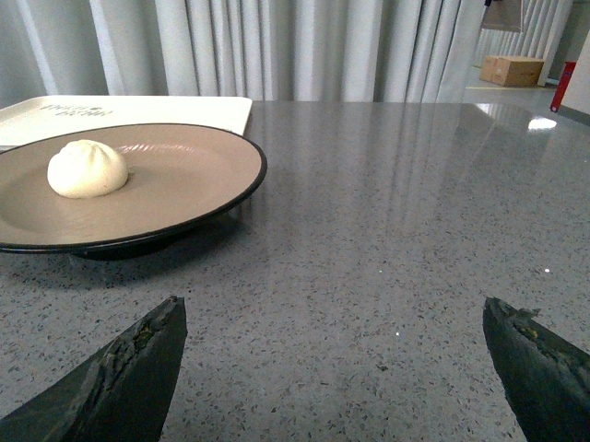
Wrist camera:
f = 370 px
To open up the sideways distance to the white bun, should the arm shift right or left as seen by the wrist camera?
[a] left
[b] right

b

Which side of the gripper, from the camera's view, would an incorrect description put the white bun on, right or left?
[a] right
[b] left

a

